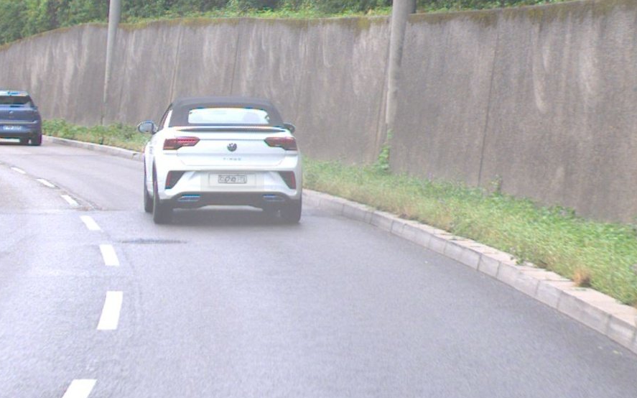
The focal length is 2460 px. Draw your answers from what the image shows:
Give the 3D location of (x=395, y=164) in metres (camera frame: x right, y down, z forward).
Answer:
(1.15, -0.51, 36.76)

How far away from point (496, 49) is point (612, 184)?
7637 mm

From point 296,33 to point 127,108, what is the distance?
2163 cm

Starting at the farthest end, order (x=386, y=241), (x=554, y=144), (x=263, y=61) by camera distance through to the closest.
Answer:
(x=263, y=61), (x=554, y=144), (x=386, y=241)

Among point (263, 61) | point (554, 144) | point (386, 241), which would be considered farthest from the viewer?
point (263, 61)

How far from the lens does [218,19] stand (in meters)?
58.6

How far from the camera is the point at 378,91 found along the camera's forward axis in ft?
132

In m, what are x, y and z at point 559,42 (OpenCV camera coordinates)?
(2.78, -1.80, 28.23)

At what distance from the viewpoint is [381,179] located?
109 feet

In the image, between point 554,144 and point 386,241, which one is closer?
point 386,241

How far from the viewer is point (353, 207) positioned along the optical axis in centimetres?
3278

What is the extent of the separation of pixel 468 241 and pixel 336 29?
21671 millimetres

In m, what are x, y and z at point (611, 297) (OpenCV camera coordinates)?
(2.07, 0.70, 17.37)

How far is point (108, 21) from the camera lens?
2989 inches

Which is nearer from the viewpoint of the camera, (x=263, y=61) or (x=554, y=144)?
(x=554, y=144)

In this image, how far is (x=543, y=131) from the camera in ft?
93.5

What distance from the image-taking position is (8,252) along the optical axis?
2372 cm

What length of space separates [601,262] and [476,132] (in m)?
13.7

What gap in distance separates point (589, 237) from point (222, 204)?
29.7ft

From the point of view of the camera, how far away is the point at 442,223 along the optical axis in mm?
26867

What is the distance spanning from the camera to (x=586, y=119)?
2611 cm

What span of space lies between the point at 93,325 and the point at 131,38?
54.6 metres
